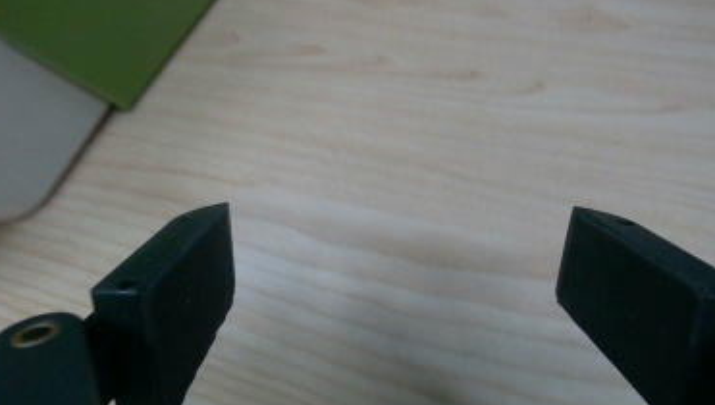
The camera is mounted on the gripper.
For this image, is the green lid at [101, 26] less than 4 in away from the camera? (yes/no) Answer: no
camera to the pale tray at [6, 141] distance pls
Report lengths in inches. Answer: I'd estimate 6.0 in.
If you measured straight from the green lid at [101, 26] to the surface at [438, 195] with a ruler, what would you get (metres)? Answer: The distance is about 0.162 m.
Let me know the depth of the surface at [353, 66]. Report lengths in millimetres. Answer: It's about 225 mm away.
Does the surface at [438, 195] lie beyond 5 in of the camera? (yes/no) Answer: yes
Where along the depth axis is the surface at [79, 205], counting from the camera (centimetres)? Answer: I'd say 17.6 cm.
